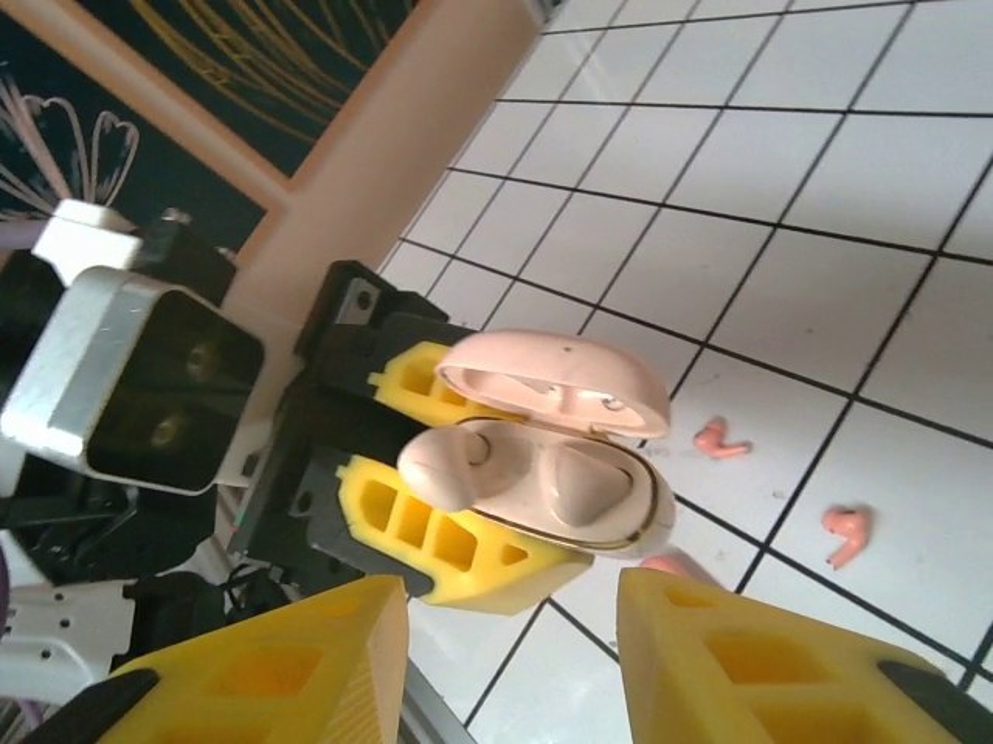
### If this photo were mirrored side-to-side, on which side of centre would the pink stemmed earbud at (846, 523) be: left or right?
Left

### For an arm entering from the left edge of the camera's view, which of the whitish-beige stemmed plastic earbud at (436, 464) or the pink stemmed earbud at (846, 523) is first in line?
The whitish-beige stemmed plastic earbud

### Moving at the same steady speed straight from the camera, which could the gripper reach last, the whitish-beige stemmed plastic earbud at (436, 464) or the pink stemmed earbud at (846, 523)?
The pink stemmed earbud

